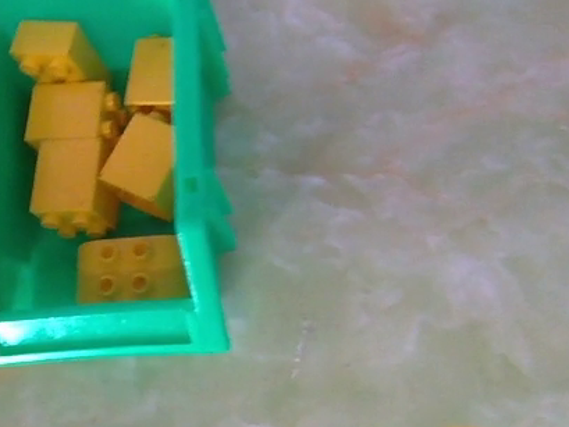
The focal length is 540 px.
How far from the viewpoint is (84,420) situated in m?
0.26

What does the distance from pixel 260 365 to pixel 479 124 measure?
164 millimetres

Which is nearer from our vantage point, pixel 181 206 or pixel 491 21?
pixel 181 206

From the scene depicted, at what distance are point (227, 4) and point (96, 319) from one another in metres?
0.20

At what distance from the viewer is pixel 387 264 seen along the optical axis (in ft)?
0.86

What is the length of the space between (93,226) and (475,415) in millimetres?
201

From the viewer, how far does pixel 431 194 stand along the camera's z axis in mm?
273

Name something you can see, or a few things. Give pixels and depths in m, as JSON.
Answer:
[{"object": "green bin", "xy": [199, 189], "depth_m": 0.203}]

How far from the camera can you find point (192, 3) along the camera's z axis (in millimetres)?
232

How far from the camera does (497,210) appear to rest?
10.47 inches

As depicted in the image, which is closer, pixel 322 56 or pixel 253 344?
pixel 253 344

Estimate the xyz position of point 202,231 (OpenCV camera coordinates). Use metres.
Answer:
(-0.030, 0.007, 0.199)

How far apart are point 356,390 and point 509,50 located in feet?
0.64

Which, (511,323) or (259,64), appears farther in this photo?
(259,64)

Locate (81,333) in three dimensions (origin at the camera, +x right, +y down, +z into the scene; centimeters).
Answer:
(-8.8, 5.2, 23.0)

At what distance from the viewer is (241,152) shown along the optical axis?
29.3 centimetres

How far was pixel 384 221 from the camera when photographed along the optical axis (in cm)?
27.1

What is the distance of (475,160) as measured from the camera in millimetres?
276
